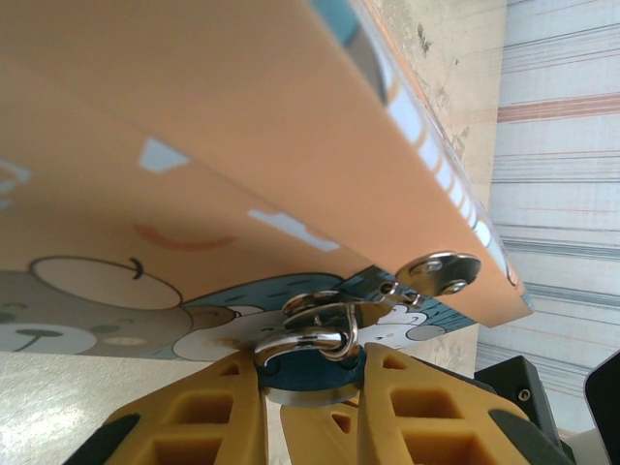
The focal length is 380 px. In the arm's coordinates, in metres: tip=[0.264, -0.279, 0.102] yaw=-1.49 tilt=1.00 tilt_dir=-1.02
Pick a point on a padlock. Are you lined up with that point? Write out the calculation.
Padlock: at (310, 368)
Going straight down, the gripper lands at: (126, 309)
Gap right in the picture ≈ -0.011 m, after correcting for the viewing angle (in raw pixels, the point is right of the landing spot)
Gap up in the picture ≈ 0.006 m, after correcting for the viewing angle (in raw pixels, the point is below the landing spot)
Picture right, in the arm's axes = (cos(yaw), sin(yaw)) = (cos(-1.49), sin(-1.49)) = (0.081, -0.997)
Picture up, in the arm's axes = (-sin(yaw), cos(yaw)) = (0.997, 0.081)
Move = gap right × picture right + gap up × picture up = -0.011 × (0.081, -0.997) + 0.006 × (0.997, 0.081) = (0.005, 0.011) m
New position = tip + move = (0.264, -0.279) + (0.005, 0.011) = (0.269, -0.268) m
Length of the move = √(0.005² + 0.011²) = 0.012 m
Lined up (within 0.02 m)? 0.012 < 0.02, so yes
